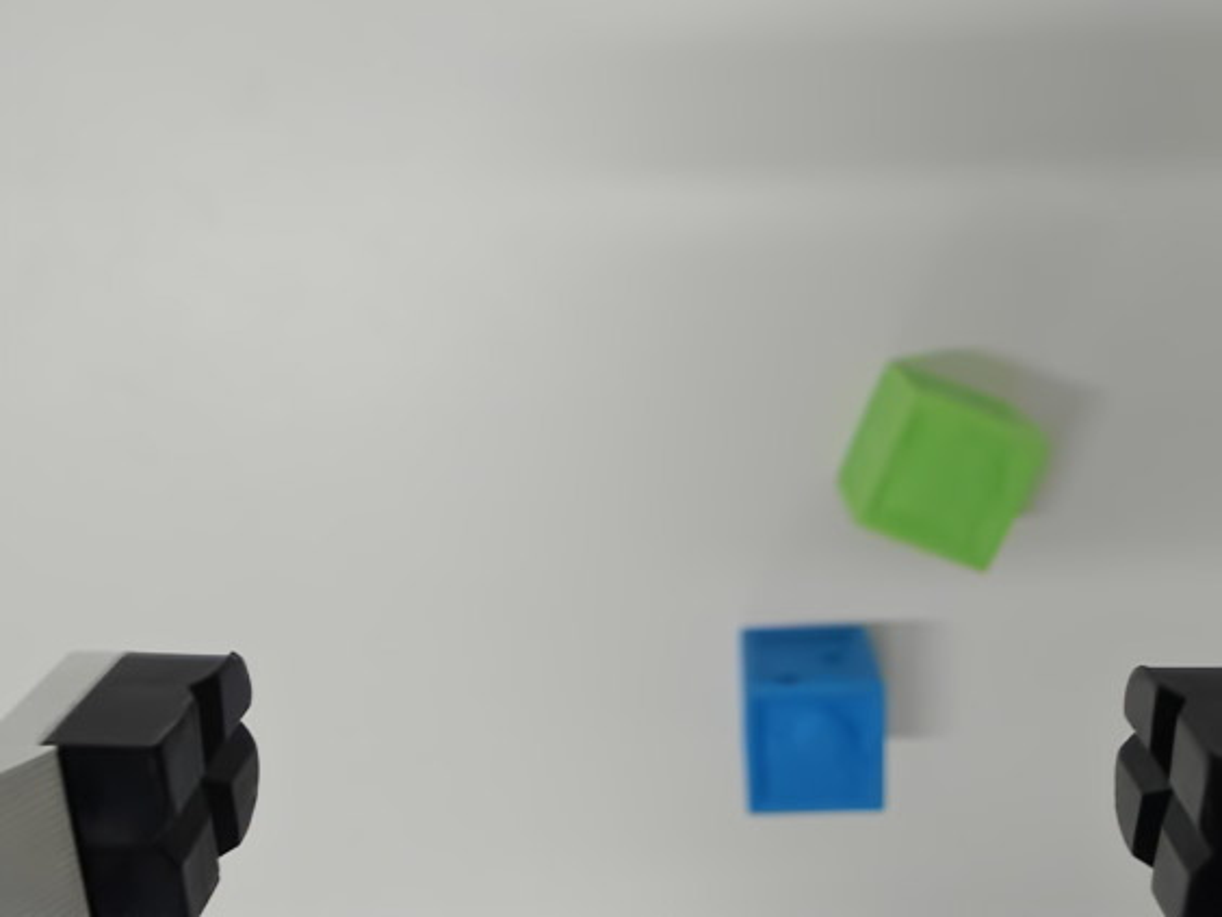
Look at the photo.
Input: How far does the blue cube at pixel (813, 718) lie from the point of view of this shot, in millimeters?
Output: 427 mm
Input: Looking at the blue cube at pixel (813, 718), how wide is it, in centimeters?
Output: 5.5 cm
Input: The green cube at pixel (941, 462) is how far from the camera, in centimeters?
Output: 40.5 cm
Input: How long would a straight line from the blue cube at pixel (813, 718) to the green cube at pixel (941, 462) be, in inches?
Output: 4.4 in
